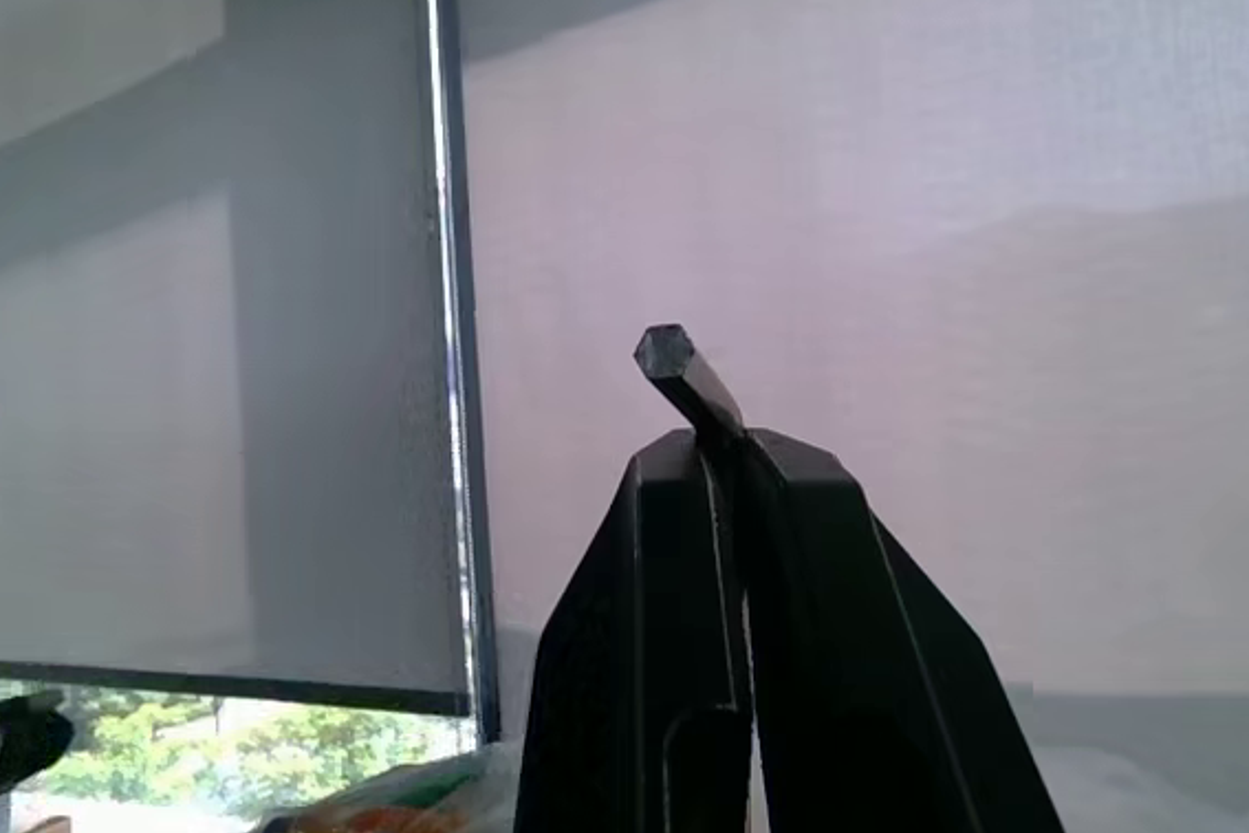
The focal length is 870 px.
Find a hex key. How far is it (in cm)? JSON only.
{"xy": [681, 375], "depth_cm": 8.1}
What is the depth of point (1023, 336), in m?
0.576
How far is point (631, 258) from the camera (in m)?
0.714
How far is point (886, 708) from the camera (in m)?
0.061
